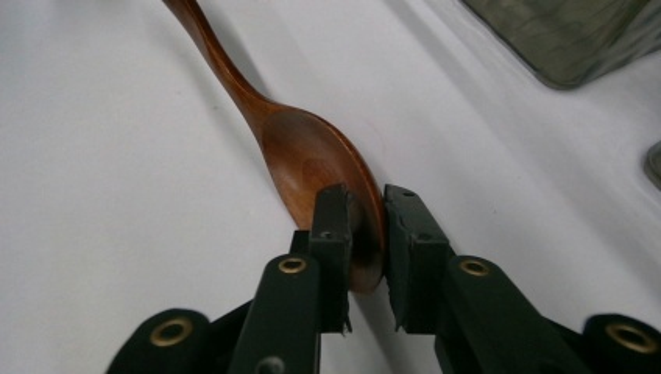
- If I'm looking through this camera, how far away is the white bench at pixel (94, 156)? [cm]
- 14.8 cm
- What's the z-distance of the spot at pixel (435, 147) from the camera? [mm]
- 131 mm
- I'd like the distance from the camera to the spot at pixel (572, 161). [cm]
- 12.3 cm
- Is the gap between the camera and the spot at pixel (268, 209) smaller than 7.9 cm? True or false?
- false
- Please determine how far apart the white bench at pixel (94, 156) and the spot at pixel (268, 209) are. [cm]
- 8.7 cm
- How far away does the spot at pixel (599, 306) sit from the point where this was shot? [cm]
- 10.2 cm
